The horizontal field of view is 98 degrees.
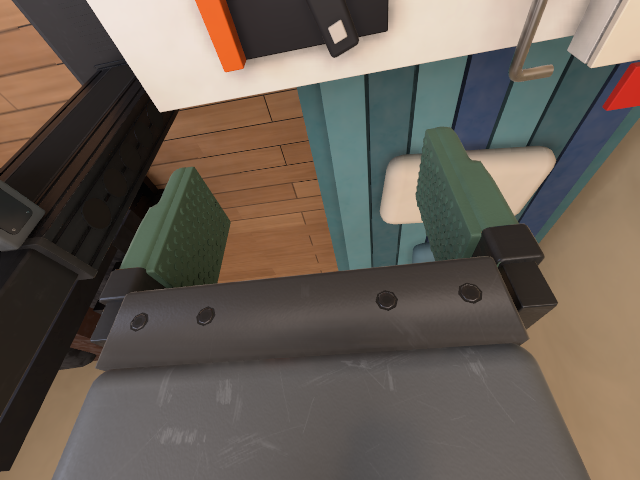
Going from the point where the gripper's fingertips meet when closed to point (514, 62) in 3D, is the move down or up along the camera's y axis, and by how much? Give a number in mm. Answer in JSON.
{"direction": "up", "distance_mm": 217}

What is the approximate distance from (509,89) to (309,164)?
99.4cm

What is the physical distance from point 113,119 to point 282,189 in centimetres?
106.0

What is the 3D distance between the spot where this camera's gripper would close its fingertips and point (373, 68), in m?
0.420

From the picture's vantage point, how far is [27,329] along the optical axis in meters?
0.427

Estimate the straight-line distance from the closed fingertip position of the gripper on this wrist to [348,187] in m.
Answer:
0.843

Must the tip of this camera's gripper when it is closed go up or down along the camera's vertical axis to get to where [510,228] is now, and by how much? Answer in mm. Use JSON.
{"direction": "down", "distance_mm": 23}

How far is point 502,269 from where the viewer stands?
0.071 metres

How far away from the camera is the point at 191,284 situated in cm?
10.8

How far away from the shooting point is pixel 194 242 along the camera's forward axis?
0.113m

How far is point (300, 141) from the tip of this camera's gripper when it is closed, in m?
1.384

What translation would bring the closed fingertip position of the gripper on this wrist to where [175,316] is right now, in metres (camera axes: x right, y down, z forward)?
(-0.032, 0.045, -0.059)

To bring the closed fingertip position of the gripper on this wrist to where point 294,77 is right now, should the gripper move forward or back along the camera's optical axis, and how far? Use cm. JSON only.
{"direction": "forward", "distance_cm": 33.3}

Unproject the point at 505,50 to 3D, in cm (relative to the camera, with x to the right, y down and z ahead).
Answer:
(41.6, -42.5, 62.9)

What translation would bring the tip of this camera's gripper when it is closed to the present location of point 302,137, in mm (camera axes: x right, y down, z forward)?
(-84, -488, 1279)

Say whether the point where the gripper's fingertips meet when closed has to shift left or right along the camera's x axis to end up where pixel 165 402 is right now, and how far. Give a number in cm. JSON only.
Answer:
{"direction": "left", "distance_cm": 2.8}

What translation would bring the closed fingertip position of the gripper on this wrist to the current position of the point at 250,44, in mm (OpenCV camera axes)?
(-97, -257, 278)

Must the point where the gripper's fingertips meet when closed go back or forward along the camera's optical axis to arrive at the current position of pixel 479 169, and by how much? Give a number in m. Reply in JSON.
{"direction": "back", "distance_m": 0.039}

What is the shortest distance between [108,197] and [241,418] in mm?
691

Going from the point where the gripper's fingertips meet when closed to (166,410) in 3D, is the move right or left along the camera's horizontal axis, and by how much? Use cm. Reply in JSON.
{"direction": "left", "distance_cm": 2.7}
